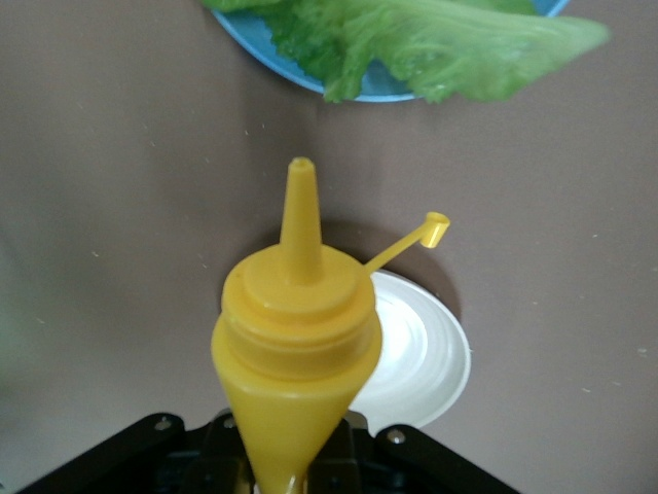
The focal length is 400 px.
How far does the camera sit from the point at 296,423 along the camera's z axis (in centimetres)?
8.9

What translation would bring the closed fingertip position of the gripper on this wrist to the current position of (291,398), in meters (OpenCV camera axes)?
(0.002, -0.027, -0.077)

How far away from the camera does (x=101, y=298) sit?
345 mm

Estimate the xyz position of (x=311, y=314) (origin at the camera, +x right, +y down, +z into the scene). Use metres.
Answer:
(-0.004, 0.014, 0.086)

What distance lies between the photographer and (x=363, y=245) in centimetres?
28.9

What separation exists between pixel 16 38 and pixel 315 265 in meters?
0.276

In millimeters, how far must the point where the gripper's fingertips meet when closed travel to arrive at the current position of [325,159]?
153

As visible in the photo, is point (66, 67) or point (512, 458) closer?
point (66, 67)

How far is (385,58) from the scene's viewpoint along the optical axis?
0.187 meters

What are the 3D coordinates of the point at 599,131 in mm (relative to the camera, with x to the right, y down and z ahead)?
(160, -70, 234)

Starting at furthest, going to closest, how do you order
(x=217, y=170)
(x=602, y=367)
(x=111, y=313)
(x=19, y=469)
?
(x=19, y=469), (x=111, y=313), (x=602, y=367), (x=217, y=170)

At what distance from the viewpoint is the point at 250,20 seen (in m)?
0.211

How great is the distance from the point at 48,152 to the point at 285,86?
0.179 metres

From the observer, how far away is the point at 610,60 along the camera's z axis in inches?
8.50

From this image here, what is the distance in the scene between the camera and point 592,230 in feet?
0.872

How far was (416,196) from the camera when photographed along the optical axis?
0.874 feet

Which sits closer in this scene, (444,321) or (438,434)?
(444,321)

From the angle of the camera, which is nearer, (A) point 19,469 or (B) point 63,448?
(B) point 63,448

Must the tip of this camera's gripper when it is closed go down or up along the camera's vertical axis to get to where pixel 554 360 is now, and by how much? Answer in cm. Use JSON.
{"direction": "down", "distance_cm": 3.3}

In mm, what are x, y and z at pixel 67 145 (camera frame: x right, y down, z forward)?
(-184, -72, 275)

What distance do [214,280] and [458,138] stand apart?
0.211m

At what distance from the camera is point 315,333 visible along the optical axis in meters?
0.085

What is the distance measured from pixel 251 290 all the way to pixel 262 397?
23mm

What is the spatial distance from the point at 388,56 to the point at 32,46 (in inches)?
8.74

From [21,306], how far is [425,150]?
377 mm

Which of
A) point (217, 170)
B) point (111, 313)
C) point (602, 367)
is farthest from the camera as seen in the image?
point (111, 313)

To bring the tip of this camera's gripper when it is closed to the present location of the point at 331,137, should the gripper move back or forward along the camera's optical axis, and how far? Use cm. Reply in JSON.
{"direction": "forward", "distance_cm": 8.9}
